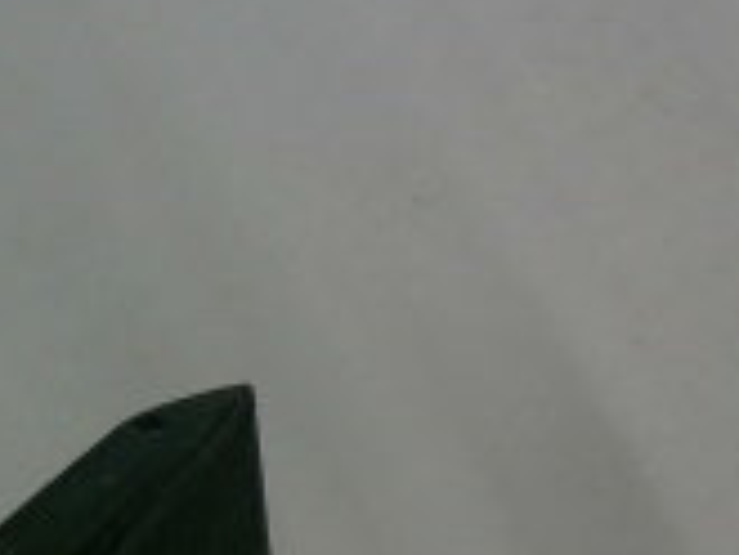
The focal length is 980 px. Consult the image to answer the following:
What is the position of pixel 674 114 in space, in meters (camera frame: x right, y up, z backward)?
(0.069, 0.038, -0.217)

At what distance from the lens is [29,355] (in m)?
0.237

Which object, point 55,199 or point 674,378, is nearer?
point 674,378

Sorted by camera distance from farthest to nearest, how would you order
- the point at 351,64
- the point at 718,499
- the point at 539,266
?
the point at 351,64 → the point at 539,266 → the point at 718,499

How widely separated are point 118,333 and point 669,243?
0.410 feet

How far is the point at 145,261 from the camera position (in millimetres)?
236

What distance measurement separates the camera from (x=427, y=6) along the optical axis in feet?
0.774

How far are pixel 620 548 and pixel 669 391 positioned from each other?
0.117 feet

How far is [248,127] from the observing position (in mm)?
238

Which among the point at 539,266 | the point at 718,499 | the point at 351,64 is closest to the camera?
the point at 718,499

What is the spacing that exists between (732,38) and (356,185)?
93mm

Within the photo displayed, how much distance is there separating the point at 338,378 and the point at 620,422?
0.063 m

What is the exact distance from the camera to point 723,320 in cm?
20.5

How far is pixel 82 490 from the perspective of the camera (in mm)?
82

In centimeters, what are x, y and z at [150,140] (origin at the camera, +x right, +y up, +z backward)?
(-4.8, 3.1, -24.3)

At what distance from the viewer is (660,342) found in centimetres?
20.6

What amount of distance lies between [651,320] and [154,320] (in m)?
0.111

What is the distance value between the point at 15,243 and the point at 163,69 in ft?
0.171

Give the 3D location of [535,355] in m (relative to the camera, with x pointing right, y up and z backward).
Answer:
(0.037, -0.017, -0.212)

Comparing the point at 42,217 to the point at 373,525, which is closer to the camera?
the point at 373,525

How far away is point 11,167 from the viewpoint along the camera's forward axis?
24.8 centimetres

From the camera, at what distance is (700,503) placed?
0.197 metres

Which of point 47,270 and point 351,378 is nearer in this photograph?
point 351,378
